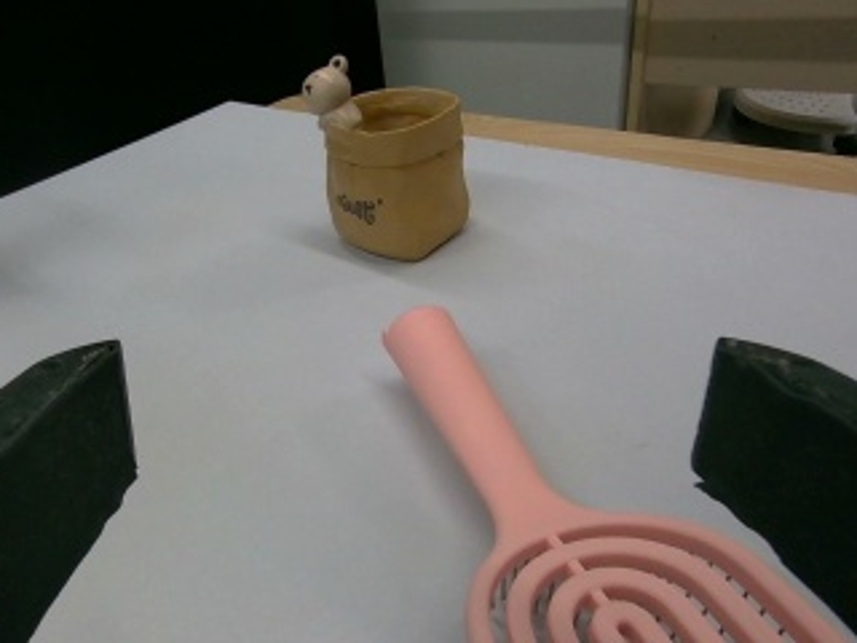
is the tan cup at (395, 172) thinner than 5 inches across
yes

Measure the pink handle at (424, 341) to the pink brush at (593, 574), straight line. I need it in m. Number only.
0.101

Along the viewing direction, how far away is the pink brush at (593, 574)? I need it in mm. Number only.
142

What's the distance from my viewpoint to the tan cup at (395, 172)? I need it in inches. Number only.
11.8

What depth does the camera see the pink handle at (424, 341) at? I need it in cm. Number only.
22.0

